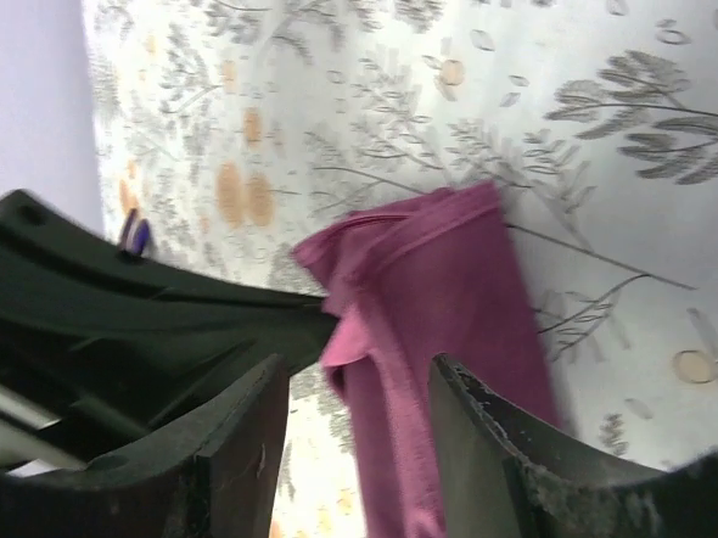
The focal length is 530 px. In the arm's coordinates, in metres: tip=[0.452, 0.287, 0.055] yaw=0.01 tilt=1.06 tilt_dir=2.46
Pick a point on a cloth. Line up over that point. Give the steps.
Cloth: pixel (414, 262)
Going straight down, the gripper lands at: (408, 347)
Offset right in the image ~ -0.005 m
Offset up in the image ~ 0.025 m
Image right, in the arm's axes = (cos(yaw), sin(yaw)) = (cos(0.01), sin(0.01)) = (1.000, 0.010)
Image up, in the arm's axes = (-sin(yaw), cos(yaw)) = (-0.010, 1.000)
Move = offset right * image right + offset up * image up = -0.005 * (1.000, 0.010) + 0.025 * (-0.010, 1.000) = (-0.005, 0.025) m
Target = tip + move = (0.452, 0.287) + (-0.005, 0.025) = (0.447, 0.312) m
Length of the move = sqrt((-0.005)**2 + 0.025**2) = 0.025 m
Lined up before the move (within 0.02 m)? 0.025 >= 0.02, so no
